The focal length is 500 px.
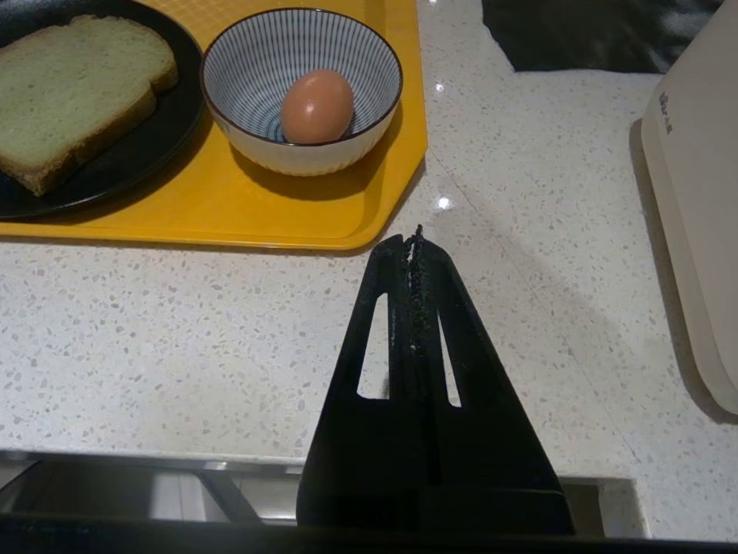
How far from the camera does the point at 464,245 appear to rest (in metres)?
0.309

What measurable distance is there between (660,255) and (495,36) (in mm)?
221

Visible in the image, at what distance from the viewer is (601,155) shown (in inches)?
14.02

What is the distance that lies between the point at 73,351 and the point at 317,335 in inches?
5.07

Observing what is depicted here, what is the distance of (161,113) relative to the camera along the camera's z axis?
1.049 feet

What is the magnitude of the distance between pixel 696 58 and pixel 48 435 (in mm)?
403

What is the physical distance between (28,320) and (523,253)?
28.7 cm

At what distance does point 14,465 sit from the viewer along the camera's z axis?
24.0 cm

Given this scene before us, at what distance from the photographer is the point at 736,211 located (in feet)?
0.794

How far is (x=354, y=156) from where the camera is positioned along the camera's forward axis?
281 millimetres

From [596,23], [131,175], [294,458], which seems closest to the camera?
[294,458]

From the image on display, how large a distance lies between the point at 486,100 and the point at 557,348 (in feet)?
0.641

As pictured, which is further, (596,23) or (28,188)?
(596,23)

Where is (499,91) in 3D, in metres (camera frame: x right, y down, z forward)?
(0.099, -0.140, 0.378)

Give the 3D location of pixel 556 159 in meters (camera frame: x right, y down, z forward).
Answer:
(0.132, -0.082, 0.350)

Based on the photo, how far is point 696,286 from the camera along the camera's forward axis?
10.42 inches

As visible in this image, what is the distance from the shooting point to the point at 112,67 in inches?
12.57

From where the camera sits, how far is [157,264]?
284 millimetres

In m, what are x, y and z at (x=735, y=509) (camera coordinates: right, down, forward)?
(0.186, 0.118, 0.251)

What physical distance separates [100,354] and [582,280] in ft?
0.917

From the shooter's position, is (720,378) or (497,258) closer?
(720,378)

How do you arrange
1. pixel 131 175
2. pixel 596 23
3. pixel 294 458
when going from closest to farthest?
1. pixel 294 458
2. pixel 131 175
3. pixel 596 23
